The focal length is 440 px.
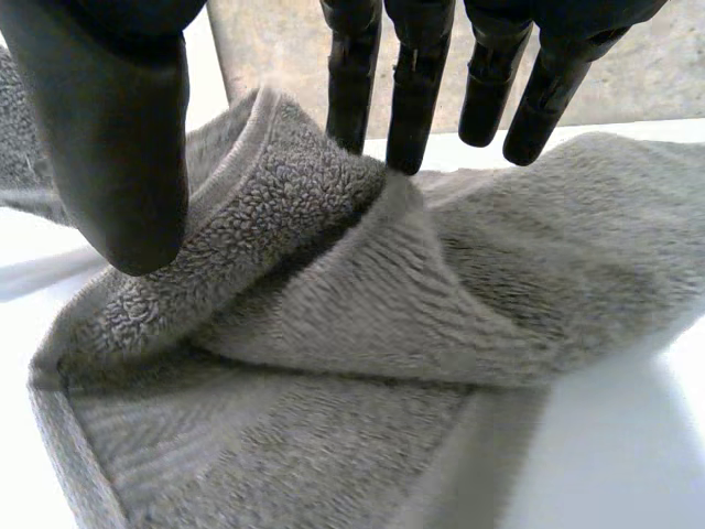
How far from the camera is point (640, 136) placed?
0.486 m

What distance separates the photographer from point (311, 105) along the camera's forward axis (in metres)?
0.807

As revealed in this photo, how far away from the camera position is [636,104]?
0.547 metres

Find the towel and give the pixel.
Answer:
(332,332)

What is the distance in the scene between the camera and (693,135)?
0.453m

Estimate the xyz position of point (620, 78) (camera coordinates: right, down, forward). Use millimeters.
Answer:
(345, -231, 545)

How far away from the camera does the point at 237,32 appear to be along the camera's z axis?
2.723 ft

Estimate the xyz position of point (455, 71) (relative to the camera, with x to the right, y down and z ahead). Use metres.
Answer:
(0.160, -0.284, 0.647)

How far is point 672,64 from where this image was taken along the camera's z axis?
51.4cm

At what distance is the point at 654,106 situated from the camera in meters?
0.538

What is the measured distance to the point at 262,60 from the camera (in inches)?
32.44
